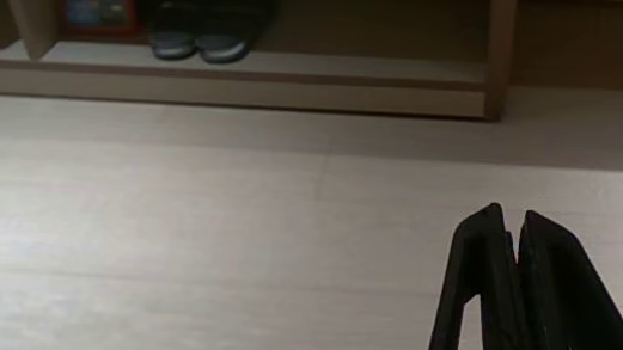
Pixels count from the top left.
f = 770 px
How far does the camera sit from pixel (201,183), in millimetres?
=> 1262 millimetres, roughly.
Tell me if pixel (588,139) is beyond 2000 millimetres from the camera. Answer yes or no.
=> No.
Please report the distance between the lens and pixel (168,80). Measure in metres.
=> I'd say 1.435 metres.
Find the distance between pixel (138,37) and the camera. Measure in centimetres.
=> The depth is 151.1 centimetres.
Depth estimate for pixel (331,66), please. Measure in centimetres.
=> I'd say 140.1 centimetres.
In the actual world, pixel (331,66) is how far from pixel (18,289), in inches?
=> approx 24.6 inches
